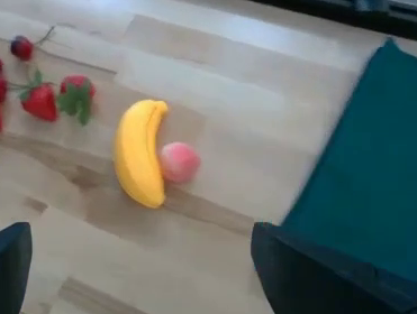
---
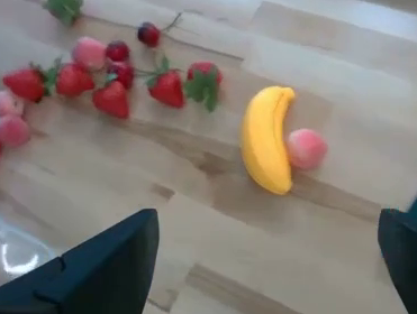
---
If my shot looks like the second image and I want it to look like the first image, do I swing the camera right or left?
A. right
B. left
A. right
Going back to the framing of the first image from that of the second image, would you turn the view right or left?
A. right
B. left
A. right
